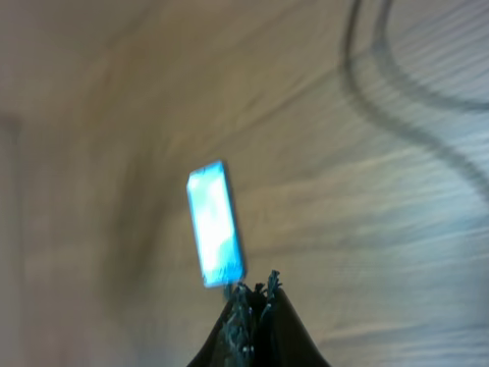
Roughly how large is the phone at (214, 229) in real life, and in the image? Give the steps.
Actual span ≈ 16.5 cm
Opposite edges: (203, 167), (225, 284)
Span in pixels = √((225 − 203)² + (284 − 167)²) = 119 px
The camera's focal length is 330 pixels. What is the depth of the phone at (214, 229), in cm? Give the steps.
Distance = focal length × actual span / span in pixels = 330 × 16.5 / 119 = 45.8 cm
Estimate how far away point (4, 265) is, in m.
0.857
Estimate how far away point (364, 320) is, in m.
0.343
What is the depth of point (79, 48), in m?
0.665
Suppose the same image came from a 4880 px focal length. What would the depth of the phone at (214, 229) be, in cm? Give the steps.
Distance = focal length × actual span / span in pixels = 4880 × 16.5 / 119 = 676.6 cm
